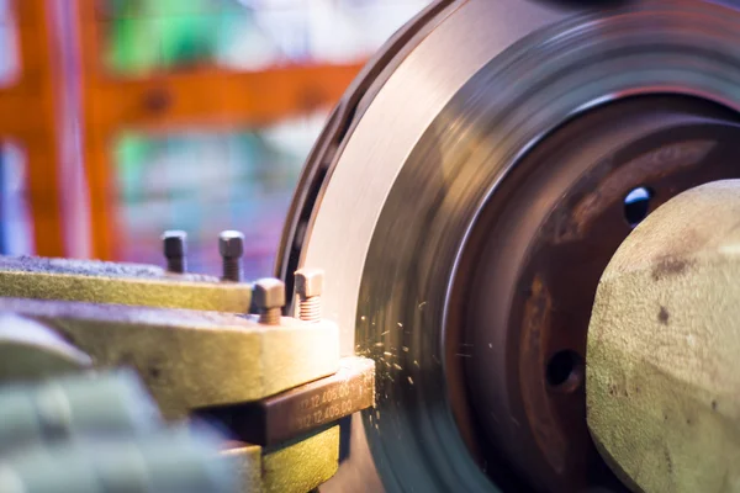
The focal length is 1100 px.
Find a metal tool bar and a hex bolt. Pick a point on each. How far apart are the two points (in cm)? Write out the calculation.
Metal tool bar: pixel (301, 406), depth ≈ 38.1 cm
Hex bolt: pixel (310, 293), depth ≈ 40.7 cm
Difference in the image plane ≈ 3.8 cm
Depth difference = 40.7 - 38.1 = 2.6 cm
Total distance = √(difference in the image plane² + depth difference²) = √(3.8² + 2.6²) = 4.6 cm
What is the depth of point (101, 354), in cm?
35.1
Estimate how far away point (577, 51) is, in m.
0.435
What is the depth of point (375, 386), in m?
0.425
